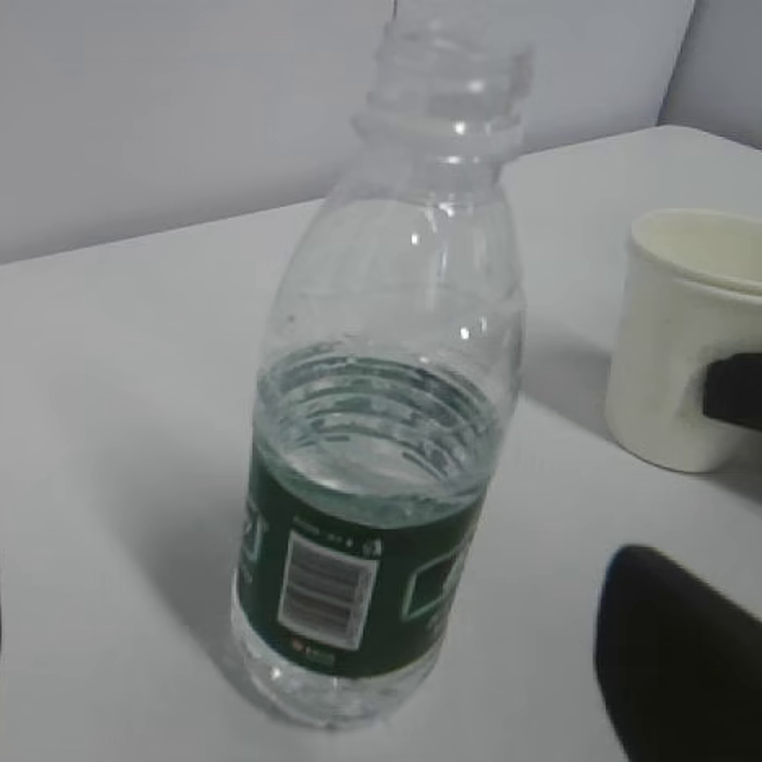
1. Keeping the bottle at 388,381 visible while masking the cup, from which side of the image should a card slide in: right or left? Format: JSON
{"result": "right"}
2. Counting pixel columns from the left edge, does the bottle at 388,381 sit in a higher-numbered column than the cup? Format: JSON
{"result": "no"}
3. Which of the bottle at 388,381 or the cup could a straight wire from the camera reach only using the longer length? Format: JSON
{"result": "the cup"}
